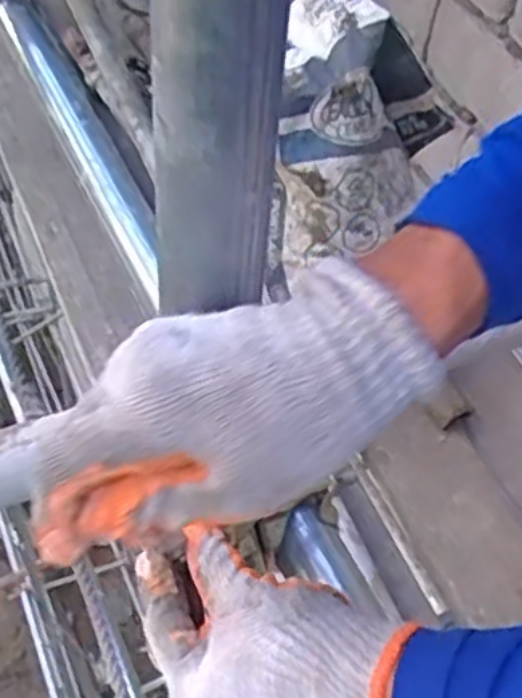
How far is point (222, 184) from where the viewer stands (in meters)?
0.332

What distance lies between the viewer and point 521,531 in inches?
46.16

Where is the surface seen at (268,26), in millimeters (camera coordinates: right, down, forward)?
(2, -106, 292)

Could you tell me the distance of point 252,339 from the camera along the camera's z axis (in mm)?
326

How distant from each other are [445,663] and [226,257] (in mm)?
199

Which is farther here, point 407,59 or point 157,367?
point 407,59

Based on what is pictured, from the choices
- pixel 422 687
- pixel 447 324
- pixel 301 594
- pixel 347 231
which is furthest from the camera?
pixel 347 231

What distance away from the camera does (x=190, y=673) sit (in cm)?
43.2

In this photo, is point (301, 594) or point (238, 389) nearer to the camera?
point (238, 389)

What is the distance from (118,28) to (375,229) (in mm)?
943

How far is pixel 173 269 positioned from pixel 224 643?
188 mm

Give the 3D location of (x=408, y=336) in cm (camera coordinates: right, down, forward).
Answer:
(5.4, -0.4, 32.1)

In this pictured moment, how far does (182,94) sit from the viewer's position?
30.4cm

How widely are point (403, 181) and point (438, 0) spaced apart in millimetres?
892

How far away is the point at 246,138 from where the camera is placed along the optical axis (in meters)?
0.318

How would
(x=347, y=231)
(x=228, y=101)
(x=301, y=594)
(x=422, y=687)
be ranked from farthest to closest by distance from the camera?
(x=347, y=231) > (x=301, y=594) > (x=422, y=687) > (x=228, y=101)

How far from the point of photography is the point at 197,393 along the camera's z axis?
1.006ft

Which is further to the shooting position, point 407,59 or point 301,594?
point 407,59

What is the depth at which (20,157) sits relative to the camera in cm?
154.0

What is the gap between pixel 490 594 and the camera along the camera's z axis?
108.8cm

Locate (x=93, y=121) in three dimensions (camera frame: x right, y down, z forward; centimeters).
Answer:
(-16.4, -22.2, 86.7)

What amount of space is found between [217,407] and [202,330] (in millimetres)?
40
